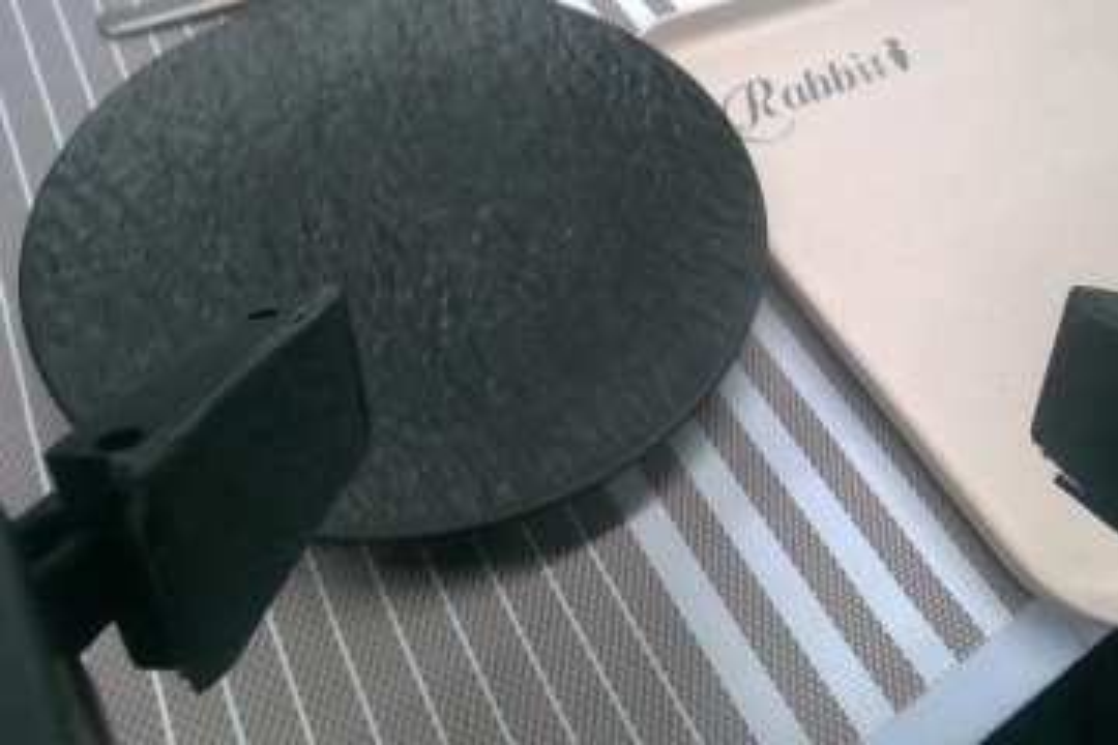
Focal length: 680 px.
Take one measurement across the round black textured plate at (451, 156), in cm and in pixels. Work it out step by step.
Physical span ≈ 20.0 cm
Edges: (23, 268), (762, 268)
Span in the image = 762 - 23 = 739 px
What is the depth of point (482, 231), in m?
0.213
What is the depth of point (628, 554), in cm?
18.0
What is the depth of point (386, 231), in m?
0.210
